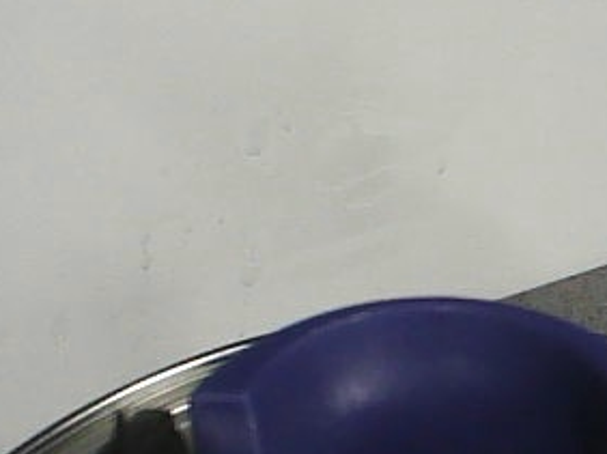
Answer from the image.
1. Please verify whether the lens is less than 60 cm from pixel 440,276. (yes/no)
yes
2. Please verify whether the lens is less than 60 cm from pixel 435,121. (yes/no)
yes
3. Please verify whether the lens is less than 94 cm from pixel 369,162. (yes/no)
yes
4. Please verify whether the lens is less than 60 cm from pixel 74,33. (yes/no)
yes
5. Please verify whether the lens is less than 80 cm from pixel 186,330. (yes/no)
yes
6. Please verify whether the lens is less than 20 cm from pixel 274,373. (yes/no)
yes
